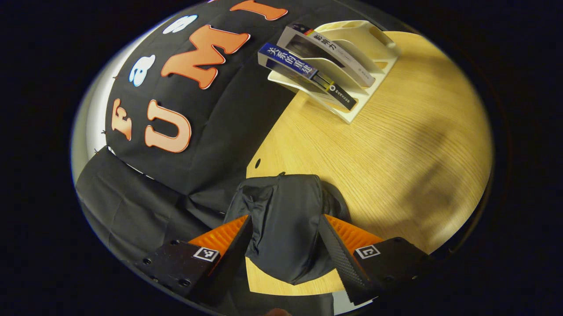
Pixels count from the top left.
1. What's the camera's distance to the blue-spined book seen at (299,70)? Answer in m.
0.241
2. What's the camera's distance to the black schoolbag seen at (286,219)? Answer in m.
0.271
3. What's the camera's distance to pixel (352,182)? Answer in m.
0.226
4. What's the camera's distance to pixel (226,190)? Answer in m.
1.049
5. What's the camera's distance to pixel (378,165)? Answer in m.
0.193
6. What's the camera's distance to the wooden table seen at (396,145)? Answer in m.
0.173
